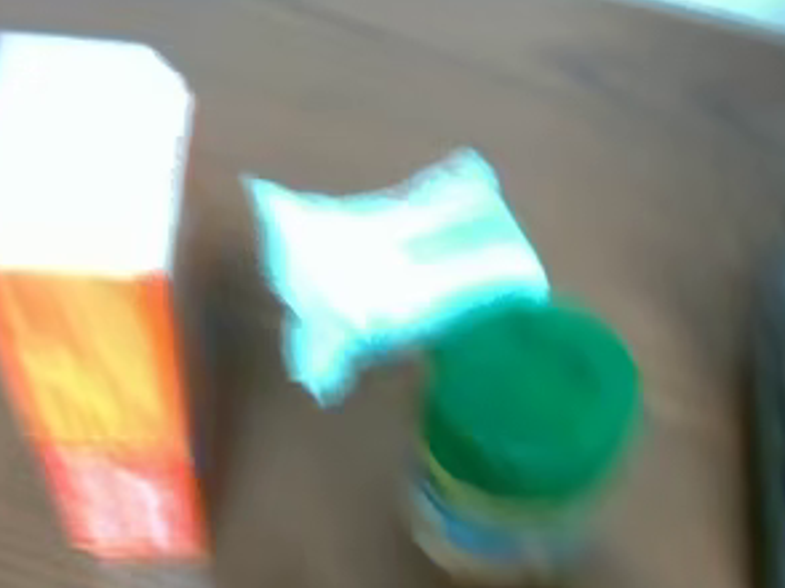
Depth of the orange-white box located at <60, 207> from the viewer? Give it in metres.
0.184 m
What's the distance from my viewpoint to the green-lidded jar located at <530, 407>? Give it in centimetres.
24.8 cm
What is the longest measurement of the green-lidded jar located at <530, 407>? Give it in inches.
3.8 in
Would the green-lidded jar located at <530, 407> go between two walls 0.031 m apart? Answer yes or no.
No
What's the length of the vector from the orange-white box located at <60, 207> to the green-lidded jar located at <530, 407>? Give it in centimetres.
12.9 cm
